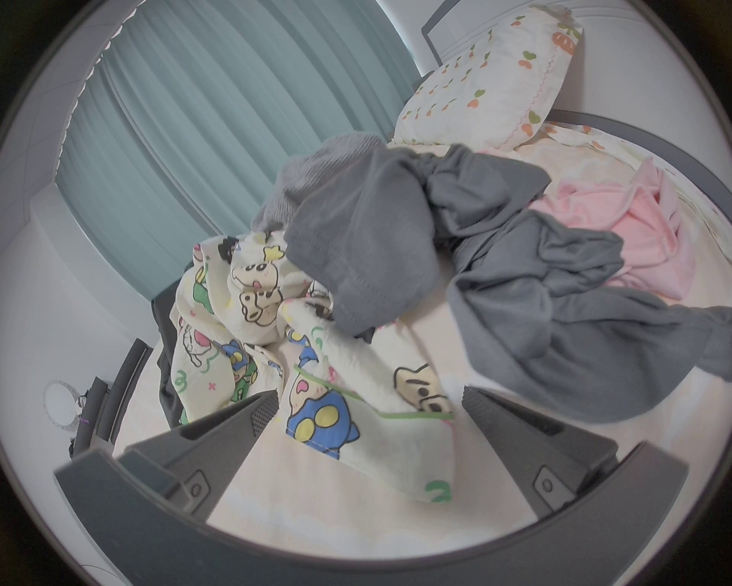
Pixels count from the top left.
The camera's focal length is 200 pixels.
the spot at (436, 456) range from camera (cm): 7.0
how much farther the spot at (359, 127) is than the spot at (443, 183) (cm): 85.7
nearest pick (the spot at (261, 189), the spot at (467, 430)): spot at (467, 430)
